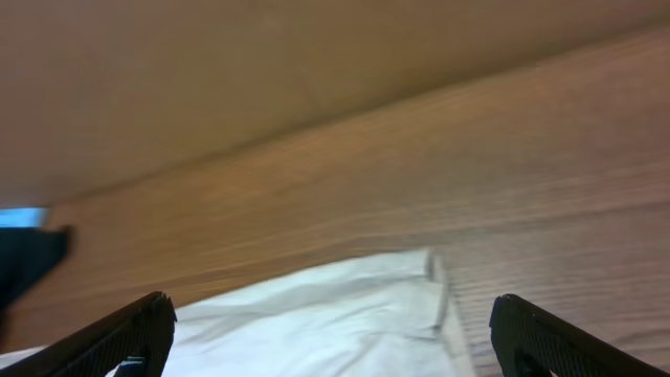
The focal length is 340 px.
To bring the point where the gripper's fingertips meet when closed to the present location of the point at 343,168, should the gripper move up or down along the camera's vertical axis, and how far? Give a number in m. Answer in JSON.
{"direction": "up", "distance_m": 0.056}

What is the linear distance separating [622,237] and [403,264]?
16.8 centimetres

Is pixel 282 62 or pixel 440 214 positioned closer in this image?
pixel 440 214

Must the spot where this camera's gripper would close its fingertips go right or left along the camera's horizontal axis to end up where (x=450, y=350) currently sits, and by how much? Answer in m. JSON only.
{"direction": "right", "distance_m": 0.093}

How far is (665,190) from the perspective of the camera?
26.0cm

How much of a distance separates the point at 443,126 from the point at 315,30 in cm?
16.2

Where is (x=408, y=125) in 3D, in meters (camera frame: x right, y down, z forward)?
(0.085, -0.068, 0.374)

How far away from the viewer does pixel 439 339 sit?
270 mm

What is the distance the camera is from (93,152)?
1.442 ft

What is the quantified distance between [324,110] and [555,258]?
28.0 centimetres

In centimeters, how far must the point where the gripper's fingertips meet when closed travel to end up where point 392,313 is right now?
21.7

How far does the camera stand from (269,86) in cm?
37.4

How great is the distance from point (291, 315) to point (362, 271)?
80 millimetres

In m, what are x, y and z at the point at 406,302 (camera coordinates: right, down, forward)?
(0.064, 0.099, 0.292)

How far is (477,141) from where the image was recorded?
33.6 cm

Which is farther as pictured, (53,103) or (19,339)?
(19,339)

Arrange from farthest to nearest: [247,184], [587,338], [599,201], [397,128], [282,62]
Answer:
[247,184] > [397,128] > [282,62] > [599,201] > [587,338]

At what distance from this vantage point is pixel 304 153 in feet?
1.349

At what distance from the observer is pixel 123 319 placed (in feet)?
0.242

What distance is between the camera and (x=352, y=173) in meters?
0.373

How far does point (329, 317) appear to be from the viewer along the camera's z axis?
1.016 feet

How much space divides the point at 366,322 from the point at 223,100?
279 millimetres

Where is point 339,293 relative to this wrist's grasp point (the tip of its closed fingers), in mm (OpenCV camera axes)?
(7, 65, 222)

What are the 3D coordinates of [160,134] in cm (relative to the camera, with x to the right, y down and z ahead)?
(-21.4, -6.5, 42.1)

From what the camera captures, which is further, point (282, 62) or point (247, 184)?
point (247, 184)

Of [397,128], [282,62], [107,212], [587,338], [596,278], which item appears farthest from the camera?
[107,212]

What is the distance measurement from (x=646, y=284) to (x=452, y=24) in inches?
10.43
